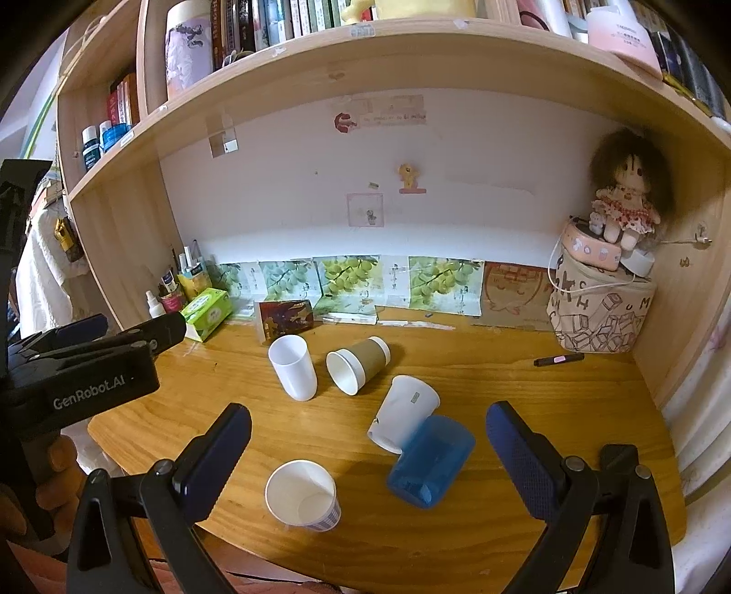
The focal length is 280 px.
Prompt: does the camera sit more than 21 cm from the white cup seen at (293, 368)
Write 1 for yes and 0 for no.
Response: 1

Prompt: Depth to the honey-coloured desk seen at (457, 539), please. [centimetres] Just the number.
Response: 23.1

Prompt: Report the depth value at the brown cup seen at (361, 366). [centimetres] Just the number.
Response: 39.5

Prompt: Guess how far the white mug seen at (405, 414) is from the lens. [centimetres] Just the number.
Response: 32.0

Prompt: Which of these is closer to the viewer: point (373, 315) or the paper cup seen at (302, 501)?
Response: paper cup seen at (302, 501)

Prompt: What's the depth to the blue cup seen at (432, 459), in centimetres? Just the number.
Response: 27.3

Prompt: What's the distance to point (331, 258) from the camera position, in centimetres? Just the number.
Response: 59.1

